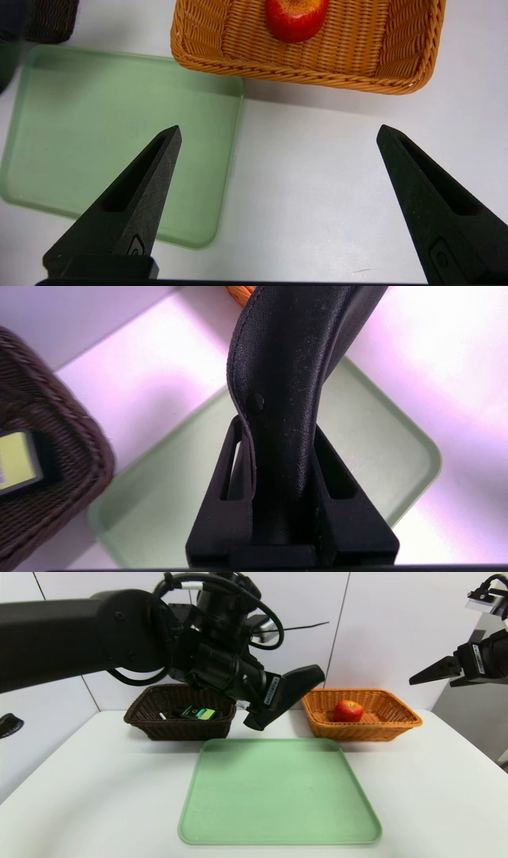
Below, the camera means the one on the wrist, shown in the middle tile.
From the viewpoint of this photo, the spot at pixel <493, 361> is 382 mm away.
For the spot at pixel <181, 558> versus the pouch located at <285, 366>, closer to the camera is the pouch located at <285, 366>.
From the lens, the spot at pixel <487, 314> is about 403 mm away.
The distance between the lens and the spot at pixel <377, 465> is 333 mm.
